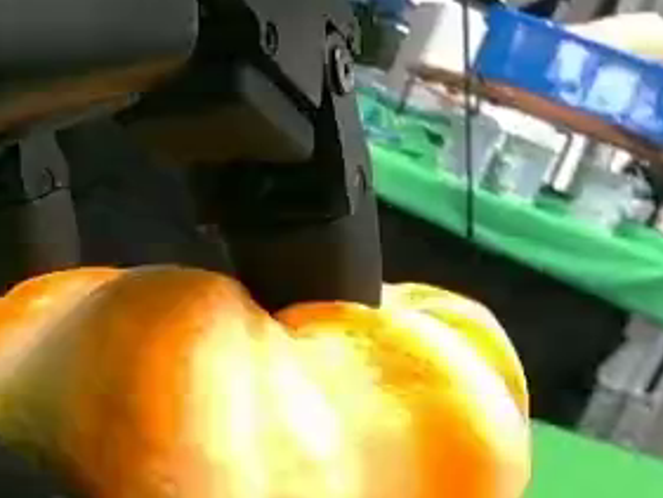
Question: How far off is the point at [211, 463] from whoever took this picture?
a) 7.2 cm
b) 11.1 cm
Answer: b) 11.1 cm

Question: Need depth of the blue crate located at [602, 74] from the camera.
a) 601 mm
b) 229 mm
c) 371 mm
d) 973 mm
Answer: d) 973 mm

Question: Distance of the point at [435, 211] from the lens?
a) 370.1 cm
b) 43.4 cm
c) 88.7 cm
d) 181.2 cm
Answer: c) 88.7 cm

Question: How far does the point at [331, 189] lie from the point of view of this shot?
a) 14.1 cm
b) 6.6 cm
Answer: a) 14.1 cm

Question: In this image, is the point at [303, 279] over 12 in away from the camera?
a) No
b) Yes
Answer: a) No

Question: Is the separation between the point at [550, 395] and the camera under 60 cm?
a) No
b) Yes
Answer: a) No

